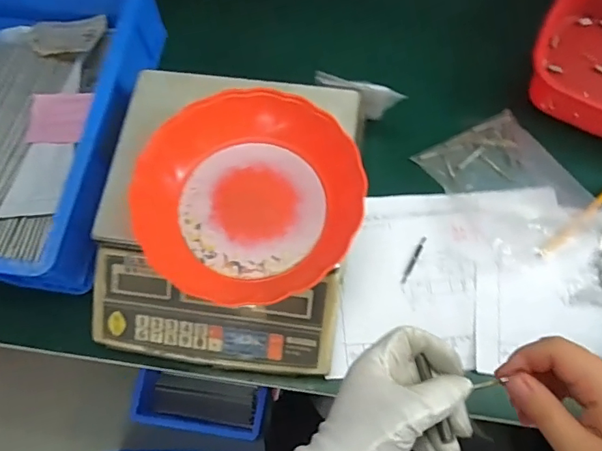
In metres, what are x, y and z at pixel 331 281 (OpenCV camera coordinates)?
(0.030, 0.056, 0.496)

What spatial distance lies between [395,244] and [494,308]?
131 mm

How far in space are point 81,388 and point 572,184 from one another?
4.523ft

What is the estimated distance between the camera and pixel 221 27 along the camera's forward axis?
29.45 inches

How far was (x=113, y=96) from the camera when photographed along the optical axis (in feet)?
1.882

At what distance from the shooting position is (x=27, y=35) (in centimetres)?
66.1

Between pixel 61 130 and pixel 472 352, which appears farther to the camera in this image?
pixel 61 130

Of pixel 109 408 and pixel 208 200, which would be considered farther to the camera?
pixel 109 408

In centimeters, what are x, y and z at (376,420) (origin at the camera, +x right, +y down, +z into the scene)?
(4.2, 10.9, 27.4)

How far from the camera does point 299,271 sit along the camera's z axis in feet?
1.486

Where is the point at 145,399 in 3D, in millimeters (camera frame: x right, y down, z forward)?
(-351, 392, 1103)

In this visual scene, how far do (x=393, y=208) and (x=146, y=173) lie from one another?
290mm

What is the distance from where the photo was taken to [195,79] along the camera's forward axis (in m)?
0.571

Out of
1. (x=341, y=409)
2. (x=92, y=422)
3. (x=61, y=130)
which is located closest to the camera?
(x=341, y=409)

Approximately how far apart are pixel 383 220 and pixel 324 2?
1.157ft

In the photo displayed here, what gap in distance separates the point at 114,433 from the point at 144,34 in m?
1.219

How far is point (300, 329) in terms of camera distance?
1.659 ft

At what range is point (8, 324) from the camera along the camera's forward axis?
2.134ft

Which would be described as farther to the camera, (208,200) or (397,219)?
(397,219)

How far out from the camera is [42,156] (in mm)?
612

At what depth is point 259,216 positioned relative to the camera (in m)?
0.492

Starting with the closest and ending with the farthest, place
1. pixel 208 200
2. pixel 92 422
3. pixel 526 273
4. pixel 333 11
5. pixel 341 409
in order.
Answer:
pixel 341 409 → pixel 208 200 → pixel 526 273 → pixel 333 11 → pixel 92 422

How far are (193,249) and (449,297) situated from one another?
294 mm
